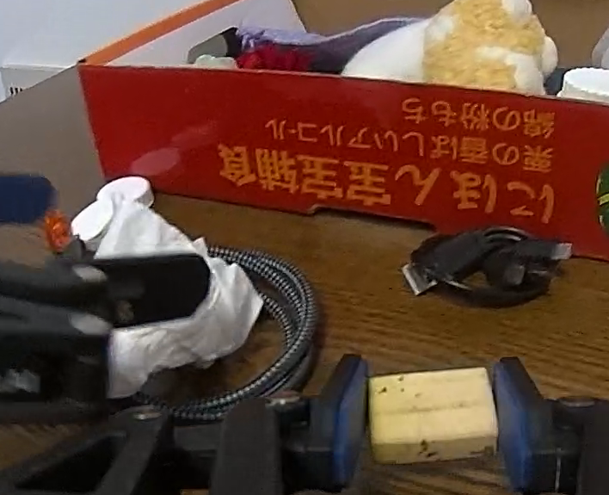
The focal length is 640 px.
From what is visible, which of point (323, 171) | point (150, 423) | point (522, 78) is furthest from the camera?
point (323, 171)

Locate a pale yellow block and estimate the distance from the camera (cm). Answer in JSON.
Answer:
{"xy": [430, 412], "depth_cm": 12.1}

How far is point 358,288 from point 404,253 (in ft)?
0.094

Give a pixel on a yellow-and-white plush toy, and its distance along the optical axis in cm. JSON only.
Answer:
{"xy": [481, 41], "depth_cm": 27.1}

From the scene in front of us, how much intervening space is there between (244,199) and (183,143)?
0.041m

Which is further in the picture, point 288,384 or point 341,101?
point 341,101

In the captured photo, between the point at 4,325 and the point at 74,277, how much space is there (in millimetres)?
32

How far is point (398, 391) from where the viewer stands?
12.6cm

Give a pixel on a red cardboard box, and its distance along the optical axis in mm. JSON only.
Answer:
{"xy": [430, 165], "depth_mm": 250}

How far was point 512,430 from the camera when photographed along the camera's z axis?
102 millimetres

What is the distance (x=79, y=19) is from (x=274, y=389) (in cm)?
106.2

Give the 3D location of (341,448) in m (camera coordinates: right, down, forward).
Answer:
(0.005, 0.031, 0.097)

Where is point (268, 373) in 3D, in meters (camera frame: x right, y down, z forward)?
(-0.012, 0.041, 0.207)

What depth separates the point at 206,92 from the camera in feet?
0.918

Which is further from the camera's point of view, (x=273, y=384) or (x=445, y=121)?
(x=445, y=121)

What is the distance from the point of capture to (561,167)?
0.739 feet

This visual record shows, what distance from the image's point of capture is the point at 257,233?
0.958ft

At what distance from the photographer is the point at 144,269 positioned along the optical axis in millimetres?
153

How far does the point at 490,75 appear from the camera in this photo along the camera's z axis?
252mm

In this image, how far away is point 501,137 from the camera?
0.230m
